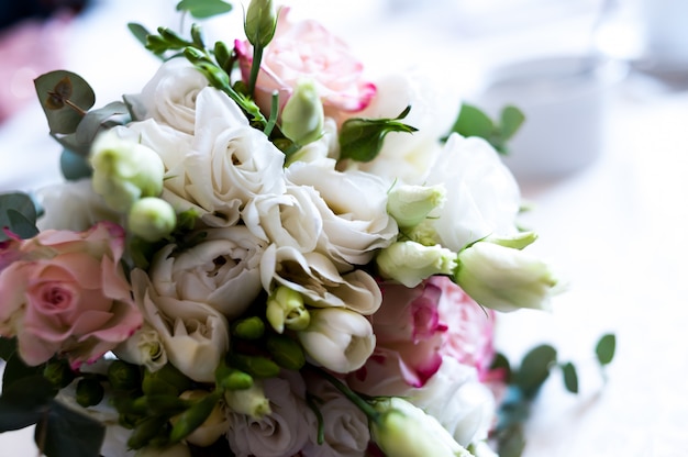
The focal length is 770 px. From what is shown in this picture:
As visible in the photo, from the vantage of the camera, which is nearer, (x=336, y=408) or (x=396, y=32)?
(x=336, y=408)

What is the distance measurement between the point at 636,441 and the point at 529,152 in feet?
1.16

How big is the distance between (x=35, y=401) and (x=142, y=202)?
0.12 m

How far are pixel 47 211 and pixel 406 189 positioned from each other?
215mm

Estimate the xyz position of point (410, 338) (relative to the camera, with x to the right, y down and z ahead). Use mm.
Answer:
(34, 57, 394)

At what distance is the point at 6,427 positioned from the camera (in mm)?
369

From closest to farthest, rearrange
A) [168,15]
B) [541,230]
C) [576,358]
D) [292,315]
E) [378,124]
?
[292,315], [378,124], [576,358], [541,230], [168,15]

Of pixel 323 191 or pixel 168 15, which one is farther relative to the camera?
pixel 168 15

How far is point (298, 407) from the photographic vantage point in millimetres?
377

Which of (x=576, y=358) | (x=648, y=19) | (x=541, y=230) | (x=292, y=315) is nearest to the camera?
(x=292, y=315)

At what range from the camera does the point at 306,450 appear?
15.1 inches

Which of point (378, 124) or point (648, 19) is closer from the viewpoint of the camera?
point (378, 124)

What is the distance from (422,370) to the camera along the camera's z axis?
15.5 inches

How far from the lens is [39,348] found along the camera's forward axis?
13.3 inches

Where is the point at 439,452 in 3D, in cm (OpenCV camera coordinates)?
(4, 10, 34)

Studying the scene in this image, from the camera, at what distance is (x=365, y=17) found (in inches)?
53.0

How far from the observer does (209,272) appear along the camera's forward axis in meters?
0.36

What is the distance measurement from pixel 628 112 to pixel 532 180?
20 cm

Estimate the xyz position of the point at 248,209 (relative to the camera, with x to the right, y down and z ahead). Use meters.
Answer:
(-0.04, -0.01, 0.35)

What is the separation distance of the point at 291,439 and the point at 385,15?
3.56 ft

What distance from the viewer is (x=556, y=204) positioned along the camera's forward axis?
2.54 ft

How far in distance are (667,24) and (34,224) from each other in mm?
820

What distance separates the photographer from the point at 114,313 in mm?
354
